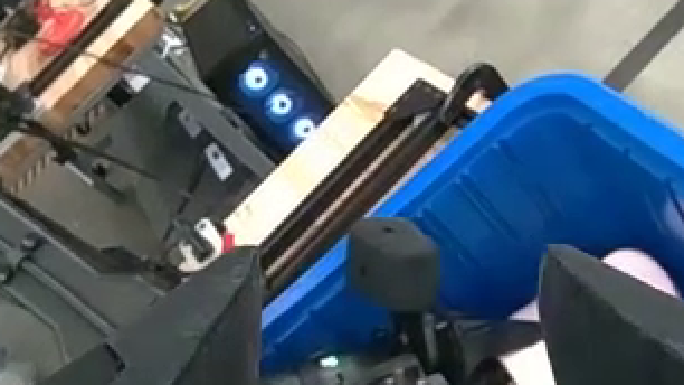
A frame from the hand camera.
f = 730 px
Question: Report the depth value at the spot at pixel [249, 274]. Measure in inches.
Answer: Looks like 3.7 inches.

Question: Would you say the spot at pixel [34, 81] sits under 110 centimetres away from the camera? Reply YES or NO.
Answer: NO

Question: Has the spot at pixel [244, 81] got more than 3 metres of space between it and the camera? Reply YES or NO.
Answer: NO

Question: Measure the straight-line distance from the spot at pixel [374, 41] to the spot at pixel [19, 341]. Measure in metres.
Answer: Close to 1.675 metres.

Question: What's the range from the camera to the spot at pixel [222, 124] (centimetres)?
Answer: Its depth is about 197.8 centimetres.

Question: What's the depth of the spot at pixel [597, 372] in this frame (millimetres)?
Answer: 89 millimetres.

